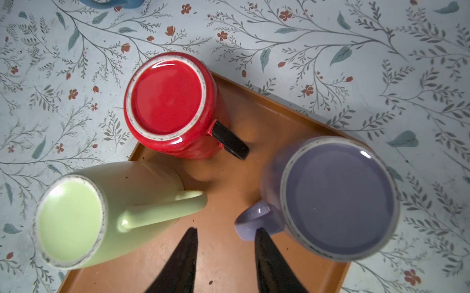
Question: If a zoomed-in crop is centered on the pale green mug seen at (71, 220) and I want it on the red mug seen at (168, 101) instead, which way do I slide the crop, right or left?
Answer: right

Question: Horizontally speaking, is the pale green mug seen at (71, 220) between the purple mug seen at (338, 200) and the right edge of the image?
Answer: no

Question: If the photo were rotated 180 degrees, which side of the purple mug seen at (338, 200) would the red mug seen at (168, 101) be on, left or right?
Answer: right

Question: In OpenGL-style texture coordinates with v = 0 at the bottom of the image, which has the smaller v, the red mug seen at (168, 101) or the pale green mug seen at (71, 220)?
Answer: the pale green mug

